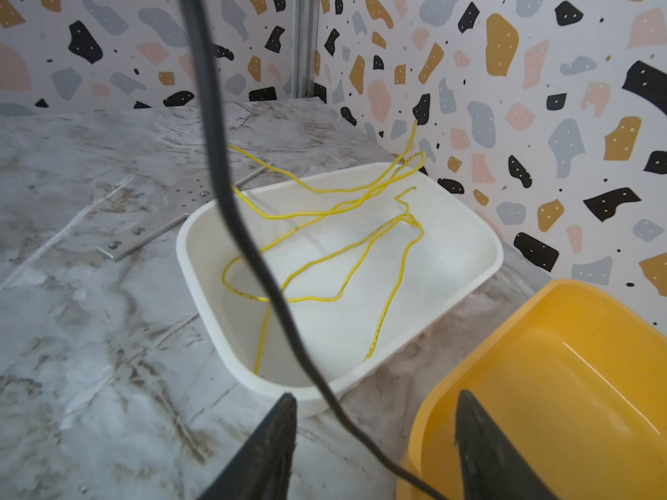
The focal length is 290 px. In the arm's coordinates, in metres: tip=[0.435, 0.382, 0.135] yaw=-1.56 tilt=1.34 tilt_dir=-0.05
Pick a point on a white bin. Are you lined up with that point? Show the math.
White bin: at (469, 256)
Spot straight below the gripper: (329, 489)
Gap right in the picture ≈ 0.117 m
Gap up in the picture ≈ 0.172 m
Picture right, in the arm's axes = (cos(yaw), sin(yaw)) = (cos(-1.56), sin(-1.56)) = (0.011, -1.000)
Picture up, in the arm's axes = (-sin(yaw), cos(yaw)) = (1.000, 0.011)
Move = gap right * picture right + gap up * picture up = 0.117 * (0.011, -1.000) + 0.172 * (1.000, 0.011) = (0.173, -0.115) m
New position = tip + move = (0.435, 0.382) + (0.173, -0.115) = (0.608, 0.267) m
Distance to move = sqrt(0.173^2 + (-0.115)^2) = 0.208 m
Lined up (within 0.02 m)? 0.208 >= 0.02, so no
